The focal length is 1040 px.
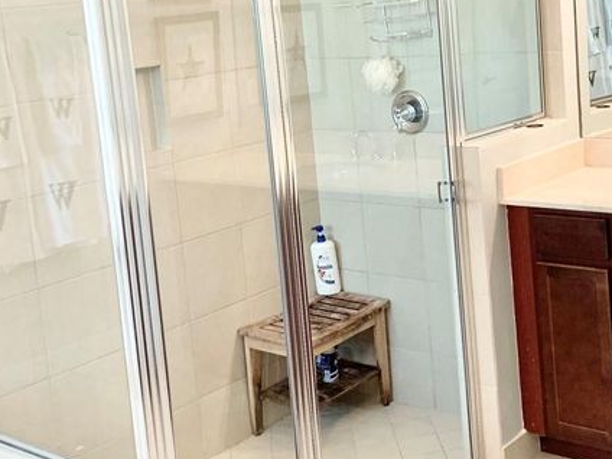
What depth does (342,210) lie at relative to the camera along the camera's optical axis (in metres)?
2.81

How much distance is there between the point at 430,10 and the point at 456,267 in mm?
772

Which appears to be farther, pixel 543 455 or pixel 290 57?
pixel 543 455

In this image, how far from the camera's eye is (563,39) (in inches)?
129

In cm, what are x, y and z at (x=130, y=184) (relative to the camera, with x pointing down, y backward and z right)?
(-10, -223, -37)

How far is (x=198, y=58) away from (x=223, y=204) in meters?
0.36

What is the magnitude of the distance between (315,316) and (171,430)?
541 mm

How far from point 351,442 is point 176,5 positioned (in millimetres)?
1268

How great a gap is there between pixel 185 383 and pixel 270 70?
0.77 m

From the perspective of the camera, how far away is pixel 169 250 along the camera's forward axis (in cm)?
241

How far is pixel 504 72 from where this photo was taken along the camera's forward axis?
3256 mm

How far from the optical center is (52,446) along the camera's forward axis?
2649mm

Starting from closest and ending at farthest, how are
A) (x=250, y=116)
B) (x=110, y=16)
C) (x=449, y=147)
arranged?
(x=110, y=16), (x=250, y=116), (x=449, y=147)

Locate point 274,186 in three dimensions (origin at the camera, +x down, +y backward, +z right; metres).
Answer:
(-0.11, -2.59, -0.08)

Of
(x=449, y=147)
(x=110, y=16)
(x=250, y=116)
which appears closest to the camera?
(x=110, y=16)

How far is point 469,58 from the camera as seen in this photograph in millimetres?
3136

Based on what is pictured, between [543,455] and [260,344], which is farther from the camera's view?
[543,455]

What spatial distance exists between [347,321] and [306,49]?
29.2 inches

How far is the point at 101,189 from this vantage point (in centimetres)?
230

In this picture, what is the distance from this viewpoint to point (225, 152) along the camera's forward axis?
2.54m

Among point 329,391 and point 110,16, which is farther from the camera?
point 329,391

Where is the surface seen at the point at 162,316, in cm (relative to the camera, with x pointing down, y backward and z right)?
(19, -235, -31)

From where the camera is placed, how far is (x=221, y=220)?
2.56 m
